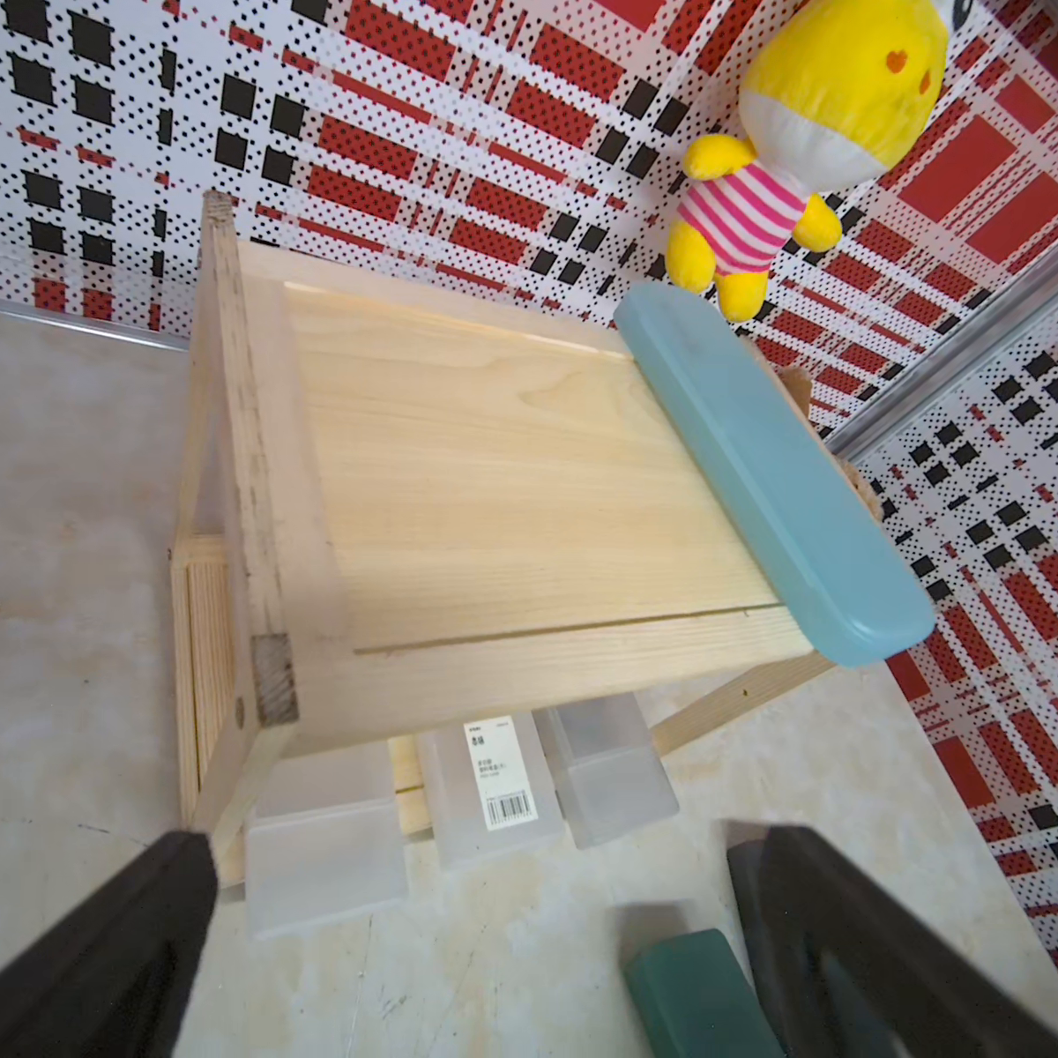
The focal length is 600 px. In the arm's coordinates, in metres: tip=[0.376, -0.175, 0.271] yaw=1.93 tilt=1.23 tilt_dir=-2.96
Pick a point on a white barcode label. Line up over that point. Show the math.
White barcode label: pixel (495, 755)
Going straight down, the gripper lands at: (236, 1006)
Gap right in the picture ≈ 0.109 m
Gap up in the picture ≈ 0.109 m
Picture right, in the arm's axes = (cos(yaw), sin(yaw)) = (cos(1.93), sin(1.93)) = (-0.352, 0.936)
Picture up, in the arm's axes = (-sin(yaw), cos(yaw)) = (-0.936, -0.352)
Move = gap right * picture right + gap up * picture up = 0.109 * (-0.352, 0.936) + 0.109 * (-0.936, -0.352) = (-0.140, 0.064) m
Target = tip + move = (0.376, -0.175) + (-0.140, 0.064) = (0.236, -0.111) m
Distance to move = sqrt((-0.140)^2 + 0.064^2) = 0.154 m
Already lined up (within 0.02 m)? 0.154 >= 0.02, so no
